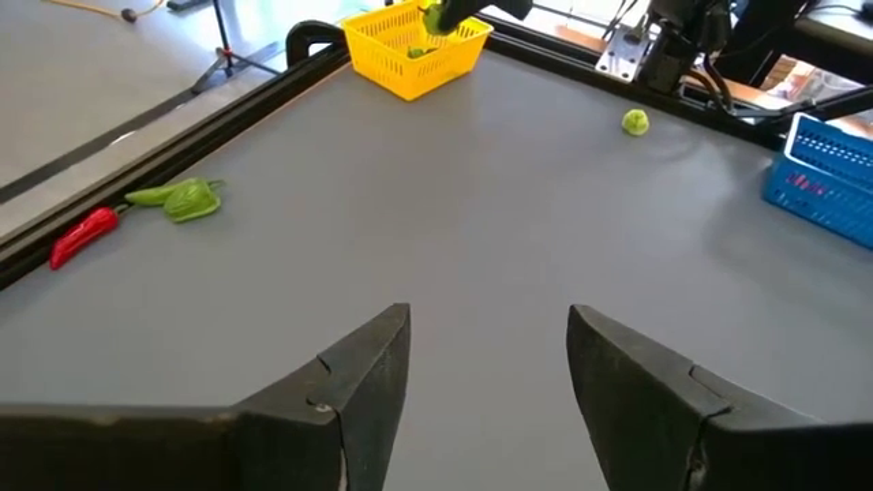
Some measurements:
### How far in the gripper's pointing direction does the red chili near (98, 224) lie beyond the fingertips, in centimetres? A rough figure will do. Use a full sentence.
Looking down the gripper's axis, the fingertips are behind the red chili near (98, 224) by 21 centimetres.

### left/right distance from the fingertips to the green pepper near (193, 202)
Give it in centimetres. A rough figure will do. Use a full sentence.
Relative to the jaws, the side-to-side position of the green pepper near (193, 202) is 20 centimetres to the left.

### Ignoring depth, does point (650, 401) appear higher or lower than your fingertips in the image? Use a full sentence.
In the image, point (650, 401) appears lower than the fingertips.

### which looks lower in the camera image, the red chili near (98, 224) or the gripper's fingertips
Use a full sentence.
The gripper's fingertips are lower in the camera image.

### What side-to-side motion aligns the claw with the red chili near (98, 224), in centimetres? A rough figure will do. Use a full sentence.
Seen from the wrist camera, the red chili near (98, 224) is offset from the fingertips by 26 centimetres to the left.

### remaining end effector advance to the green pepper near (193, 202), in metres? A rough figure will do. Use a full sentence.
Measured along the approach axis, the fingertips are short of the green pepper near (193, 202) by 0.23 metres.

